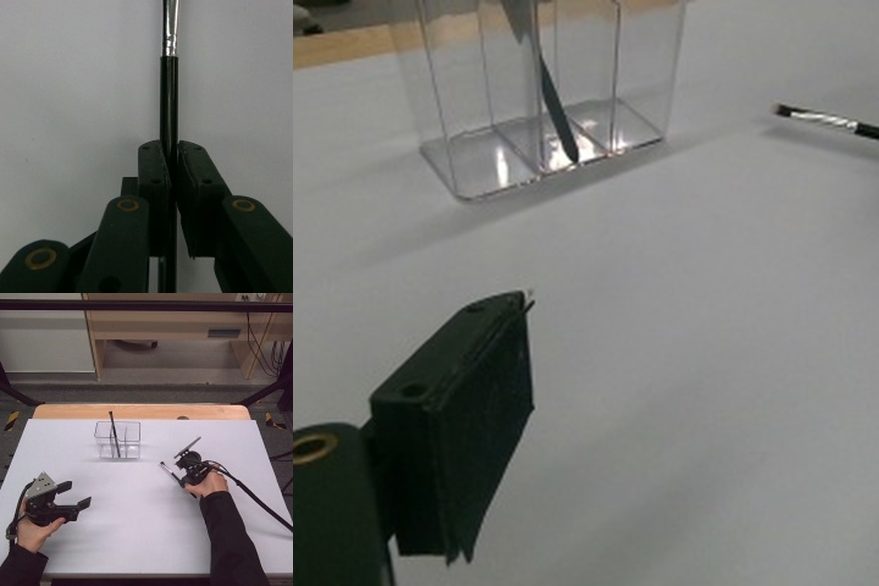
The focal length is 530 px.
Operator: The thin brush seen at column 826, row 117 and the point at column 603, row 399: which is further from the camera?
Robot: The thin brush seen at column 826, row 117, by depth.
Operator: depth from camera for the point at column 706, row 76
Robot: It's about 36.8 cm away.
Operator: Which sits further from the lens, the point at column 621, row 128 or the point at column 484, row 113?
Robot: The point at column 621, row 128, I'd say.
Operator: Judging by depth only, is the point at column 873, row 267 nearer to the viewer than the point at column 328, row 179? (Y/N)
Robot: Y.
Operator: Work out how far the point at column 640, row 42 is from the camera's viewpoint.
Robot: The depth is 25.3 cm.
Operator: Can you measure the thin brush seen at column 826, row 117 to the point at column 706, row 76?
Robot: Around 9.3 cm.
